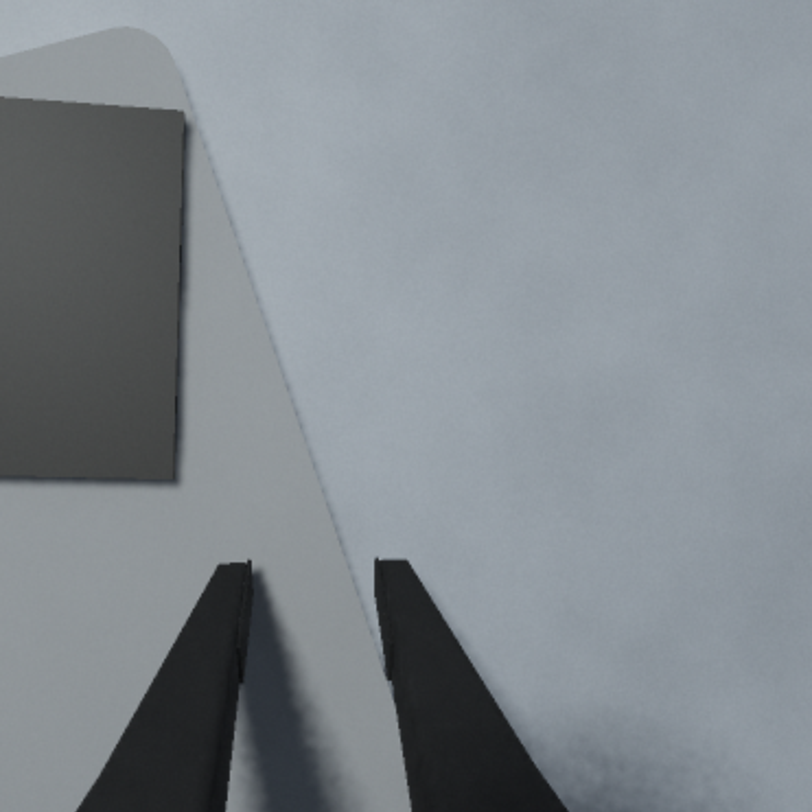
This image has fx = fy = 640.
In this wrist-cam shot, should you move up or down to point straight at the spot at (279, 169)?
A. down
B. up
B. up
Approach-axis distance from fingertips to the spot at (279, 169), please.
A. 4.7 cm
B. 8.3 cm
C. 2.7 cm
D. 14.7 cm
A. 4.7 cm
What left-right shift would put the TCP in line with the spot at (279, 169)?
left by 0.7 cm
